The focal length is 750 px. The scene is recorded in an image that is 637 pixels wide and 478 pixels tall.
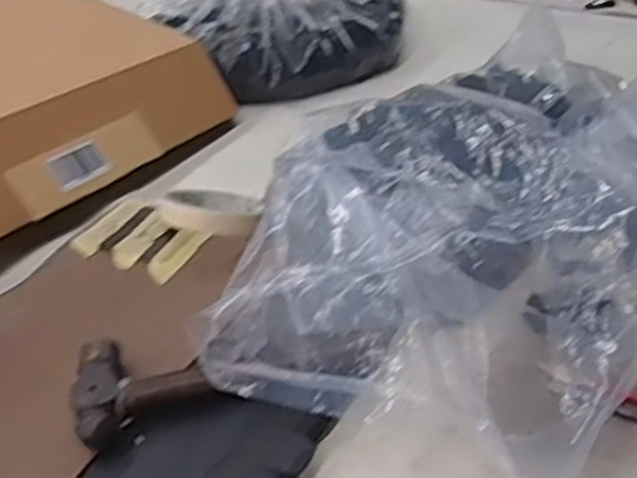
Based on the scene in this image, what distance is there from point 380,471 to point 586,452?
0.135 metres

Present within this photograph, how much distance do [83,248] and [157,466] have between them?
9.21 inches

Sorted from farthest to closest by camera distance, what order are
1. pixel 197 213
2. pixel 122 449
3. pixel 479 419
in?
pixel 197 213 → pixel 122 449 → pixel 479 419

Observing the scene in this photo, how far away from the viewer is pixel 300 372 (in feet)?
1.600

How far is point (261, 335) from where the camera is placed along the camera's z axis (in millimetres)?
516

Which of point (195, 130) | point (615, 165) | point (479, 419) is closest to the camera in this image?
point (479, 419)

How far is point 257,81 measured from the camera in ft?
2.892

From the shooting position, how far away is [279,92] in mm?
903

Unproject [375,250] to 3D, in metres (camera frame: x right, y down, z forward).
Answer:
(0.043, 0.008, 0.543)

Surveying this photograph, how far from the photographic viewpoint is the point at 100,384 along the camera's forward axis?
1.677 feet

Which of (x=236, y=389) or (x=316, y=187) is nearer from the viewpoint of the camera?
(x=236, y=389)

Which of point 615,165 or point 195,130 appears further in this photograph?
point 195,130

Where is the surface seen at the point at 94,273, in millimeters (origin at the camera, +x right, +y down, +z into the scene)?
(-164, 26, 626)

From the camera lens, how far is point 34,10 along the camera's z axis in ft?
2.811

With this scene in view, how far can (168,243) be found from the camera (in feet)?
2.108

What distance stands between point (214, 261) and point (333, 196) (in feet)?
0.353

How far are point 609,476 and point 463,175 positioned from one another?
24.4cm

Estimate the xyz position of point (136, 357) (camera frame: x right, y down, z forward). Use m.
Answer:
(-0.118, 0.080, 0.547)

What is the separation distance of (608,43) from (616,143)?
1.646 ft

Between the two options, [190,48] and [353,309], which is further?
[190,48]

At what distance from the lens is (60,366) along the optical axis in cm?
52.6

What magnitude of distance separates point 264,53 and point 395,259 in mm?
423

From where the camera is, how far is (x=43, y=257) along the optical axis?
0.652 meters
